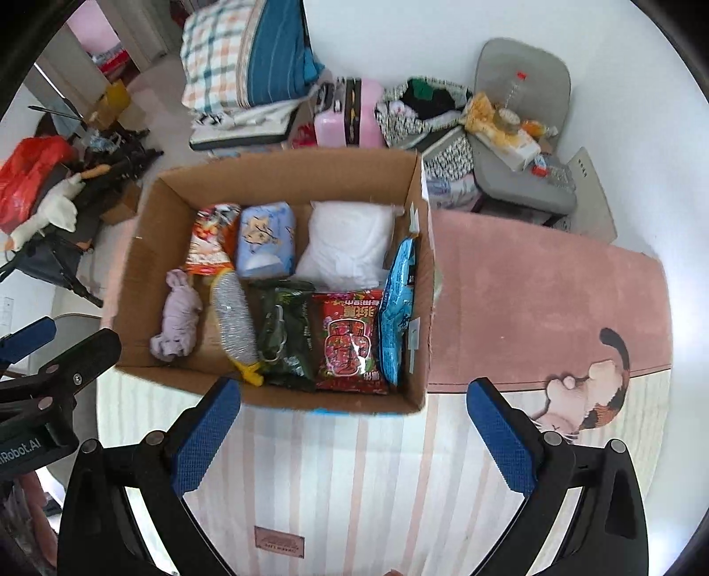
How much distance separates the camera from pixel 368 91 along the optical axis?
710mm

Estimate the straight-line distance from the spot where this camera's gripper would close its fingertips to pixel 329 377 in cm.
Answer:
14.6

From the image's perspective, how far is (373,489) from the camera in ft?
0.883

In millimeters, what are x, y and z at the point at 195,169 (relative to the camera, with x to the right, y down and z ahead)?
(-188, -156, 267)

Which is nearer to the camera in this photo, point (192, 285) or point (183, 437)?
point (183, 437)

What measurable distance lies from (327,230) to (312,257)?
1.27 inches

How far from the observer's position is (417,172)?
25.8cm

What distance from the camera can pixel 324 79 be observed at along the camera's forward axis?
2.410ft

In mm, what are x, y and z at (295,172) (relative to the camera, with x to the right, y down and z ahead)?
(-63, -144, 288)

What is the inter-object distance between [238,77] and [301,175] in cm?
72.6

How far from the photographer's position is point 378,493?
10.54 inches

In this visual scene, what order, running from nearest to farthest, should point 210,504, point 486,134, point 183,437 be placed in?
point 183,437, point 210,504, point 486,134

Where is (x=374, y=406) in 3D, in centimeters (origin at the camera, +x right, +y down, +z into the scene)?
(1.9, 8.6, 21.2)

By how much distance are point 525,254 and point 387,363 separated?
0.826 ft

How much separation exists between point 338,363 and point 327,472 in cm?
13.9

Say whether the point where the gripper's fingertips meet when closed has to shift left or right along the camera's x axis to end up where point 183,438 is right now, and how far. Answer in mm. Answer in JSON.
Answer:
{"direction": "left", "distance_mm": 53}

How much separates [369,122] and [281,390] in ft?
2.443

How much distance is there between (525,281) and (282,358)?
1.045 feet

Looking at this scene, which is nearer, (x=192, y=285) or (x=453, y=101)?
(x=192, y=285)

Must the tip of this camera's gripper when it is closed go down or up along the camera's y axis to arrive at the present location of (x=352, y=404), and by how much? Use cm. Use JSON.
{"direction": "down", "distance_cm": 4.9}

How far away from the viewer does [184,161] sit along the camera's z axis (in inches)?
52.12

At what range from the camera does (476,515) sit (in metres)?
0.250

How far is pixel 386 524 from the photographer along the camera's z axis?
0.255m

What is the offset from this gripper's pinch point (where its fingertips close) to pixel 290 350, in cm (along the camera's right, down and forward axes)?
(-6.0, 1.3, 12.9)

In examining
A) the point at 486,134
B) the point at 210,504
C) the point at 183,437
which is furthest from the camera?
the point at 486,134

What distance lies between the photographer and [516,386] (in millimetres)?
289

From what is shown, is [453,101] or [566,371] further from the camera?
[453,101]
